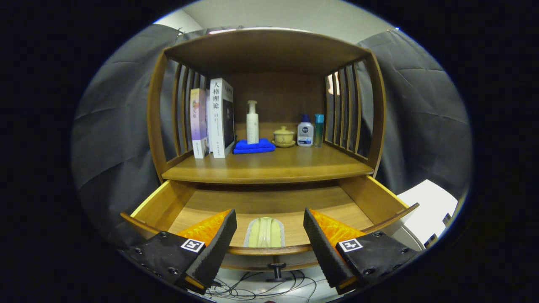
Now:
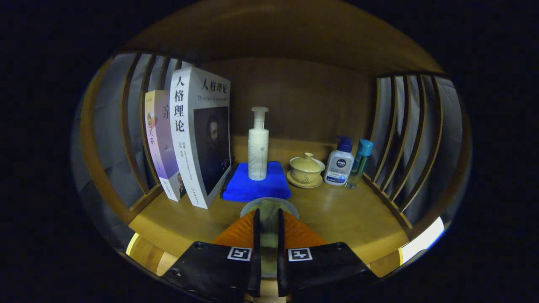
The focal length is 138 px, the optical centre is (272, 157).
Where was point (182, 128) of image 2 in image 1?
[217, 106]
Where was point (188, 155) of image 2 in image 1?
[219, 120]
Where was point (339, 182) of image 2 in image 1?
[307, 144]
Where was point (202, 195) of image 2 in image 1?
[223, 147]
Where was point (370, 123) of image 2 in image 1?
[325, 106]
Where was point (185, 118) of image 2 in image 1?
[219, 102]
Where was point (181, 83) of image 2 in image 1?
[217, 85]
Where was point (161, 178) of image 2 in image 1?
[195, 140]
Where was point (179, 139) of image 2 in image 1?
[215, 112]
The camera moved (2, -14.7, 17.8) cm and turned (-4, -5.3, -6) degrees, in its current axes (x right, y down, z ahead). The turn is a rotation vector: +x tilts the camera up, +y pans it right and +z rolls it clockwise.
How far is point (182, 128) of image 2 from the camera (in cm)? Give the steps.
In image 1: (217, 106)
Lens distortion: too large to triangulate
Depth ~ 15.2 cm
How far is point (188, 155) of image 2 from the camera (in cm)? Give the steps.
In image 1: (219, 120)
Lens distortion: too large to triangulate
Depth ~ 16.9 cm
